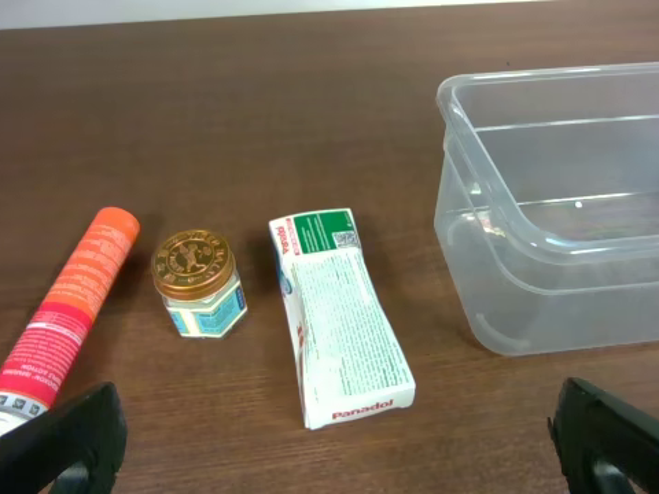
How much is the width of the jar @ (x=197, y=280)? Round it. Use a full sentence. The real width of the jar @ (x=197, y=280) is roughly 4 cm.
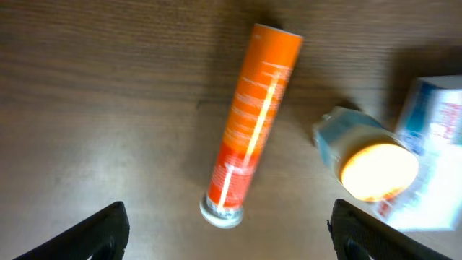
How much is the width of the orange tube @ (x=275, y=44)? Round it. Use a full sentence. The real width of the orange tube @ (x=275, y=44) is roughly 3 cm.
